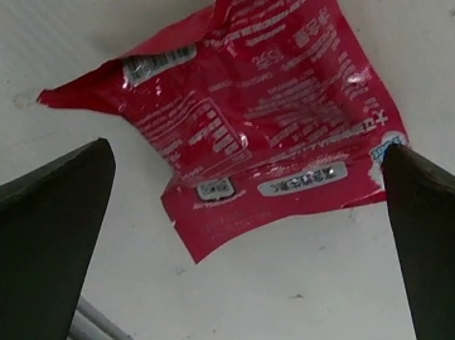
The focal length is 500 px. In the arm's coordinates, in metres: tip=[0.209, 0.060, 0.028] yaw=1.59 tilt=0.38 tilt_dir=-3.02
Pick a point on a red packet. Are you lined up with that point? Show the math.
Red packet: pixel (243, 97)
Going straight down, the gripper lands at: (249, 135)
Error right in the image ≈ -0.002 m
Error up in the image ≈ 0.014 m
Image right, in the arm's axes = (cos(yaw), sin(yaw)) = (cos(1.59), sin(1.59)) = (-0.019, 1.000)
Image up, in the arm's axes = (-sin(yaw), cos(yaw)) = (-1.000, -0.019)
Move = error right · image right + error up · image up = -0.002 · (-0.019, 1.000) + 0.014 · (-1.000, -0.019) = (-0.014, -0.002) m
Target = tip + move = (0.209, 0.060) + (-0.014, -0.002) = (0.195, 0.058) m
Length of the move = √((-0.014)² + (-0.002)²) = 0.014 m
Lined up (within 0.02 m)? 0.014 < 0.02, so yes
